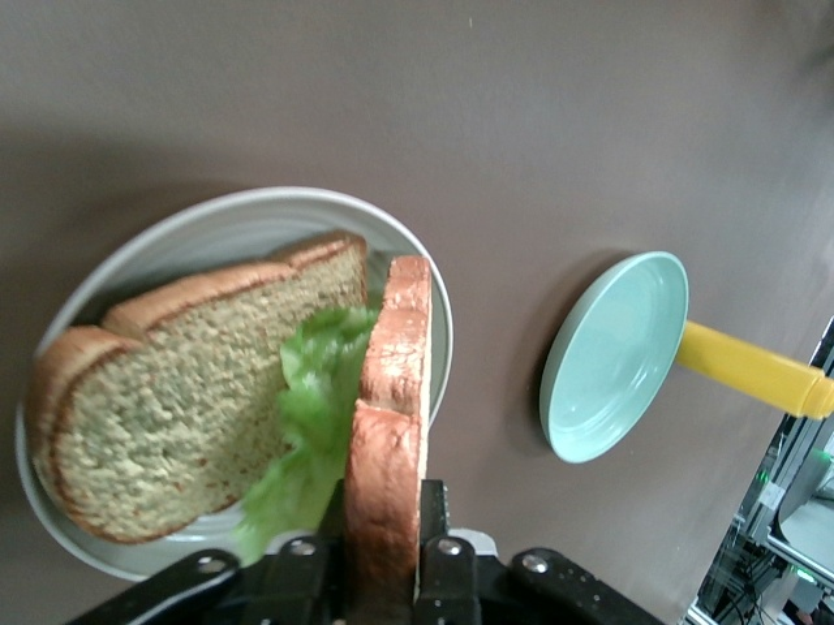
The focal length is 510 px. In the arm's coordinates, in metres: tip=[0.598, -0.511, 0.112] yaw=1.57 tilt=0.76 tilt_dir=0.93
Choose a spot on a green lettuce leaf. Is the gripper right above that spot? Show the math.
Green lettuce leaf: at (322, 357)
Going straight down, the gripper lands at: (299, 407)
Error right in the image ≈ 0.017 m
Error up in the image ≈ 0.015 m
Image right, in the arm's axes = (cos(yaw), sin(yaw)) = (cos(1.57), sin(1.57)) = (0.001, 1.000)
Image up, in the arm's axes = (-sin(yaw), cos(yaw)) = (-1.000, 0.001)
Move = error right × image right + error up × image up = 0.017 × (0.001, 1.000) + 0.015 × (-1.000, 0.001) = (-0.015, 0.017) m
Goal = tip + move = (0.598, -0.511) + (-0.015, 0.017) = (0.583, -0.494) m
Distance to move = √((-0.015)² + 0.017²) = 0.023 m
Lined up (within 0.02 m)? 0.023 ≥ 0.02, so no
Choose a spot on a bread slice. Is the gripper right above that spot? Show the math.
Bread slice: at (151, 429)
Going straight down, the gripper lands at: (299, 407)
Error right in the image ≈ -0.052 m
Error up in the image ≈ 0.008 m (measured parallel to the ground, though from here the point appears below the landing spot)
Image right, in the arm's axes = (cos(yaw), sin(yaw)) = (cos(1.57), sin(1.57)) = (0.001, 1.000)
Image up, in the arm's axes = (-sin(yaw), cos(yaw)) = (-1.000, 0.001)
Move = error right × image right + error up × image up = -0.052 × (0.001, 1.000) + 0.008 × (-1.000, 0.001) = (-0.008, -0.052) m
Goal = tip + move = (0.598, -0.511) + (-0.008, -0.052) = (0.590, -0.563) m
Distance to move = √((-0.008)² + (-0.052)²) = 0.053 m
Lined up (within 0.02 m)? 0.053 ≥ 0.02, so no
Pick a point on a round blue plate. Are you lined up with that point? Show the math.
Round blue plate: at (618, 339)
Going straight down, the gripper lands at: (299, 407)
Error right in the image ≈ 0.319 m
Error up in the image ≈ -0.112 m (measured parallel to the ground, though from here the point appears above the landing spot)
Image right, in the arm's axes = (cos(yaw), sin(yaw)) = (cos(1.57), sin(1.57)) = (0.001, 1.000)
Image up, in the arm's axes = (-sin(yaw), cos(yaw)) = (-1.000, 0.001)
Move = error right × image right + error up × image up = 0.319 × (0.001, 1.000) + (-0.112) × (-1.000, 0.001) = (0.112, 0.319) m
Goal = tip + move = (0.598, -0.511) + (0.112, 0.319) = (0.710, -0.192) m
Distance to move = √(0.112² + 0.319²) = 0.338 m
Lined up (within 0.02 m)? 0.338 ≥ 0.02, so no
